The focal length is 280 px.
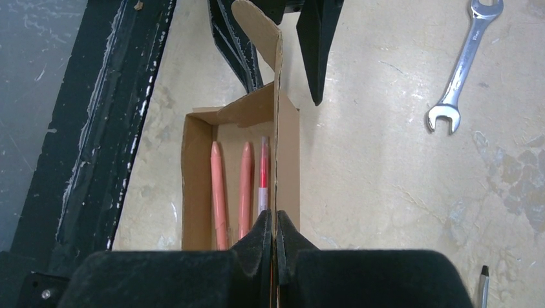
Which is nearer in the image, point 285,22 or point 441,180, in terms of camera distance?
point 441,180

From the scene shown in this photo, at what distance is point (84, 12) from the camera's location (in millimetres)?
359

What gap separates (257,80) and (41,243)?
0.313 metres

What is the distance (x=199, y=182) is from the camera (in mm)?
304

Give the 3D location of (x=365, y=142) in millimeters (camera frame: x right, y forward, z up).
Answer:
(100, 301, 12)

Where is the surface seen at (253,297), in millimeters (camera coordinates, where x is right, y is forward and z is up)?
(-3, 49, -25)

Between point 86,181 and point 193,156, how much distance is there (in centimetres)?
13.6

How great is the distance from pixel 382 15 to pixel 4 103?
1.540ft

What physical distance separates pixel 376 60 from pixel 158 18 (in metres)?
0.270

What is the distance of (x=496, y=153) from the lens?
0.284 m

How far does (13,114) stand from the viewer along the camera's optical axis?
34.6cm

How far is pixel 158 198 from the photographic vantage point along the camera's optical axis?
1.043 feet

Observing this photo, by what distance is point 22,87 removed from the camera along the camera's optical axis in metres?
0.351

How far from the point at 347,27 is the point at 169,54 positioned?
21.5 centimetres

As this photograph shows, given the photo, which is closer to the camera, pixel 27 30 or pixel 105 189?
pixel 105 189

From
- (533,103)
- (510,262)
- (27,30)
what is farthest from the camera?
(27,30)

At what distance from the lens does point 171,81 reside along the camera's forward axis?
33.9cm

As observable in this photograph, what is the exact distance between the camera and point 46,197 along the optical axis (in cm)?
32.5

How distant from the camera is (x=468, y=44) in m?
0.303

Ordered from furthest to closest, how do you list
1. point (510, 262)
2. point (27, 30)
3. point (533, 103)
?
point (27, 30), point (533, 103), point (510, 262)

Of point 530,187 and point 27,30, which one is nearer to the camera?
point 530,187

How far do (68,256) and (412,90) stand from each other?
425 millimetres

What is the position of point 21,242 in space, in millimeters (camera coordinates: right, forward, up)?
(-286, 319, -101)
